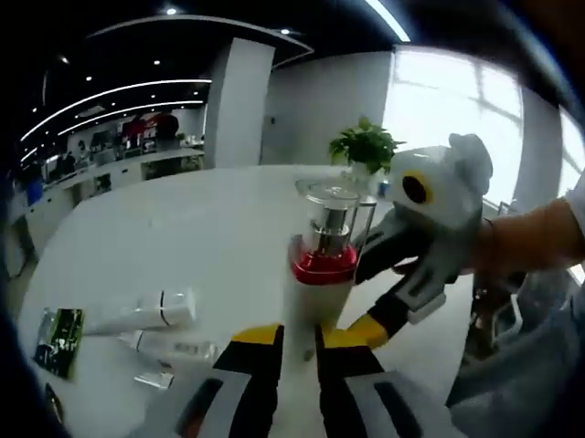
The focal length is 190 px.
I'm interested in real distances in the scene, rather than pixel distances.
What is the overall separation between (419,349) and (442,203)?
186 millimetres

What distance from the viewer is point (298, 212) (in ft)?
1.653

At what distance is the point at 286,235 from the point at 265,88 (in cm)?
277.6

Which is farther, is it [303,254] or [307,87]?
[307,87]

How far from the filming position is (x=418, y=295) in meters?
0.111

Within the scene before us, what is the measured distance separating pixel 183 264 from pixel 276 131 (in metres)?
3.297

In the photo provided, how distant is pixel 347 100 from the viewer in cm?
195.3

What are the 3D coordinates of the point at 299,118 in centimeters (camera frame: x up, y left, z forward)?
(183.6, 2.3, 256.8)

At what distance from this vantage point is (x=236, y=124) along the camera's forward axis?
2.182 metres

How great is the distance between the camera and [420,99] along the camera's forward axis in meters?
1.406

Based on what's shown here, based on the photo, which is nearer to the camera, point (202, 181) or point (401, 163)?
point (401, 163)

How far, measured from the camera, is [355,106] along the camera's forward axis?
1913 mm

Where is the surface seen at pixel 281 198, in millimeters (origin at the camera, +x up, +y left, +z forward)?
(121, 61, 590)

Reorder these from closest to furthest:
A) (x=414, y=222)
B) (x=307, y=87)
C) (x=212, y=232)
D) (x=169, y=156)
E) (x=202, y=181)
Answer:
1. (x=414, y=222)
2. (x=212, y=232)
3. (x=202, y=181)
4. (x=169, y=156)
5. (x=307, y=87)

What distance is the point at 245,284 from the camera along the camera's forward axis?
0.837ft

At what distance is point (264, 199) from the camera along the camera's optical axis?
1.851 ft

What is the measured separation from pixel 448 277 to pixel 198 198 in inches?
23.91
